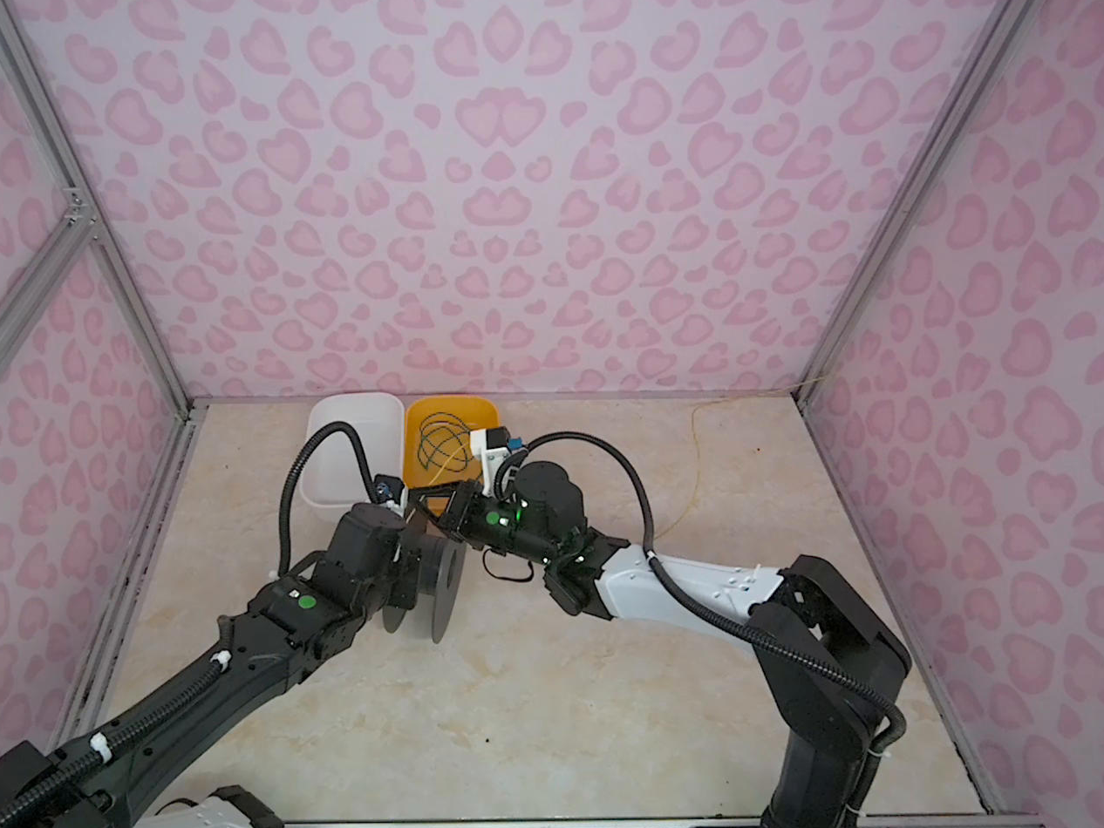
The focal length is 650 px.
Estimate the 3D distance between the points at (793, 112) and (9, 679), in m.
1.262
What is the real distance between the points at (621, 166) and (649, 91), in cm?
10.0
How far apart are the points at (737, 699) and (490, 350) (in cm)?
68.2
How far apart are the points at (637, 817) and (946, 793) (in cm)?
38.9
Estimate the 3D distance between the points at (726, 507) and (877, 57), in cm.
64.7
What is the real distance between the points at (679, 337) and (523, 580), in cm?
62.4
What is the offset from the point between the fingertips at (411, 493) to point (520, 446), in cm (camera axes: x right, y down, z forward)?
13.5, -5.9, -2.7
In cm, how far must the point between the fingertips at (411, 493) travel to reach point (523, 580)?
17.6
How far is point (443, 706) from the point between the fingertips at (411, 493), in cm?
29.5
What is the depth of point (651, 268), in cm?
106.2
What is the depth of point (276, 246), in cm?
102.3
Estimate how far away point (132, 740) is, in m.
0.447
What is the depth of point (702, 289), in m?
1.097
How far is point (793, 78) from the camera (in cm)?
85.3
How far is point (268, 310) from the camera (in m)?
1.111
